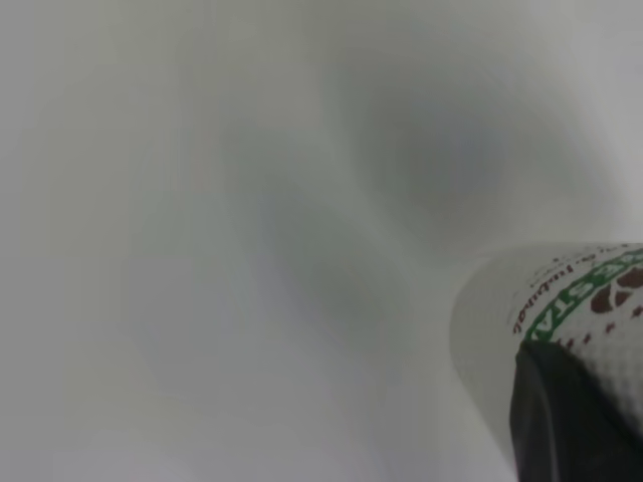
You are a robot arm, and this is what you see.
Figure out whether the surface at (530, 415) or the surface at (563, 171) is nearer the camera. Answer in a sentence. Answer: That would be the surface at (530, 415).
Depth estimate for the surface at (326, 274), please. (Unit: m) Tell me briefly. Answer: Roughly 0.313 m.
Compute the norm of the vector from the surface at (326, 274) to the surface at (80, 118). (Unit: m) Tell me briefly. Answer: roughly 0.157 m
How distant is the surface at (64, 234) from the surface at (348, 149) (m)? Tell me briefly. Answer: Looks like 0.167 m.
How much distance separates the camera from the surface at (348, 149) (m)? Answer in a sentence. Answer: That's 0.301 m.
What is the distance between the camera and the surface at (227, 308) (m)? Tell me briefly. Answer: About 0.328 m from the camera.
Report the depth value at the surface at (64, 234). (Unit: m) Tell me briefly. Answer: 0.344 m or so.
